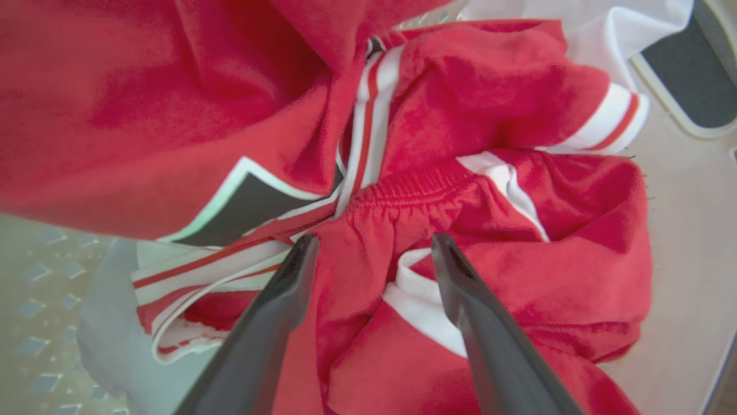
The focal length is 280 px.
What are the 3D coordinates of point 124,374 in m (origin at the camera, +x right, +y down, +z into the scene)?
(-0.111, 0.070, 0.121)

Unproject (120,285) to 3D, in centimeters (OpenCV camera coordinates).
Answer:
(-12.0, 3.1, 13.1)

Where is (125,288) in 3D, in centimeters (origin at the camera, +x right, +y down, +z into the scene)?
(-11.7, 3.3, 13.1)

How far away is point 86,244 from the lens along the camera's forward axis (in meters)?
0.123

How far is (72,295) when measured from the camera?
12.1cm

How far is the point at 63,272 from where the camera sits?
0.389 ft

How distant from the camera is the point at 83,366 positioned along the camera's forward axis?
0.117 m

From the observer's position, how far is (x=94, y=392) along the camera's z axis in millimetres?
115

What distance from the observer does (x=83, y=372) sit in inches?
4.55

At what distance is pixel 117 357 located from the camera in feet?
0.400

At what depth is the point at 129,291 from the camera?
130mm

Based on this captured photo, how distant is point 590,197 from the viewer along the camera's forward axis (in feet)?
0.372
